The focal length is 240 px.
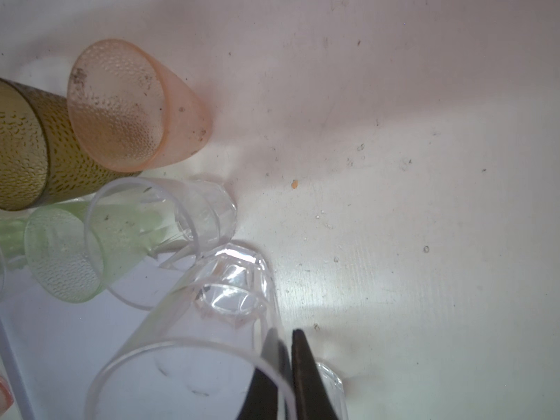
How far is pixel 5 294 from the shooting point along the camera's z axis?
32.2 centimetres

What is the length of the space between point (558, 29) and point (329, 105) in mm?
168

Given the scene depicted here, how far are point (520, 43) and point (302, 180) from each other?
189mm

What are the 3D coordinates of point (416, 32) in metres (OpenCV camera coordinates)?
(0.108, -0.131, 0.183)

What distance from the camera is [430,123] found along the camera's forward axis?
7.49 inches

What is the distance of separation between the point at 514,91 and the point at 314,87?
0.155m

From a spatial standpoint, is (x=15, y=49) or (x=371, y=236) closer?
(x=371, y=236)

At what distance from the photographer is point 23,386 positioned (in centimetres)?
34.1

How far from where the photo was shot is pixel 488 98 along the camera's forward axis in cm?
18.2

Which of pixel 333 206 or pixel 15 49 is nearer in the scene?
pixel 333 206

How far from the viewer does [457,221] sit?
0.199 m

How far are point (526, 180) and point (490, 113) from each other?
0.195 ft

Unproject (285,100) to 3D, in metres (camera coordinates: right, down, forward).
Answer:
(0.005, -0.090, 0.207)

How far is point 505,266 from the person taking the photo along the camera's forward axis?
0.199 meters

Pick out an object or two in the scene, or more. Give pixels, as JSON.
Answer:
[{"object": "held clear glass", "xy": [228, 291]}]

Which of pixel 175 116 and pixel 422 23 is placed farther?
pixel 422 23

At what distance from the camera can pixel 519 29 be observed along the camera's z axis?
0.561ft

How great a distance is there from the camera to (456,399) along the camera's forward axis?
22.8cm
